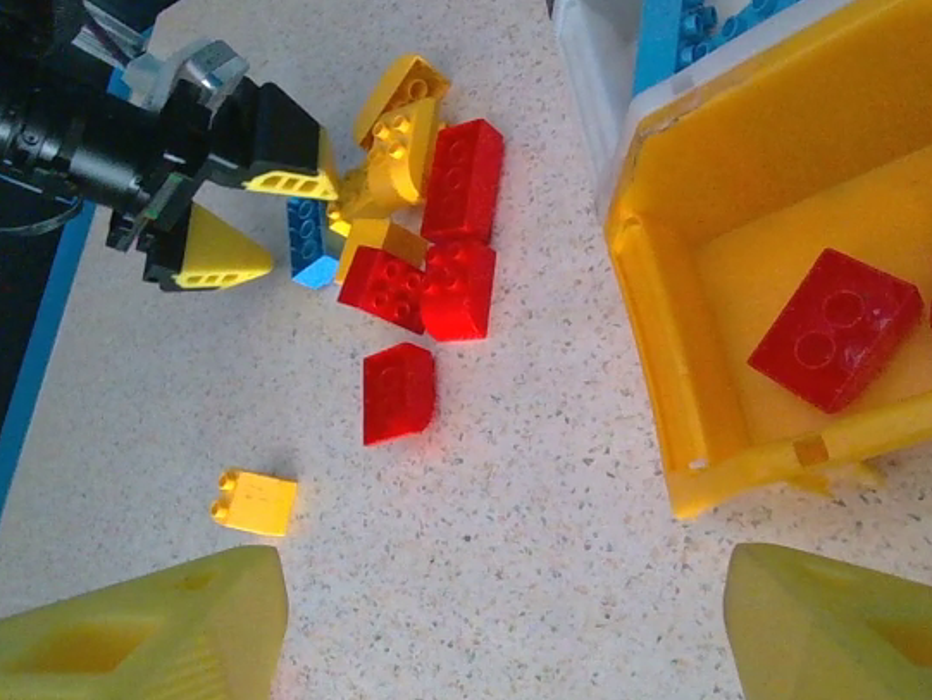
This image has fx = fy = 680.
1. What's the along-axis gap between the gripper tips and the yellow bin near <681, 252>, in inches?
I'd say 7.4 inches.
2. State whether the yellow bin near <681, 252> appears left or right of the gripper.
Right, as far as I can tell.
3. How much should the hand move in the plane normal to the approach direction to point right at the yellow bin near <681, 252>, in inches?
Move 2.9 inches to the right and 0.8 inches down.
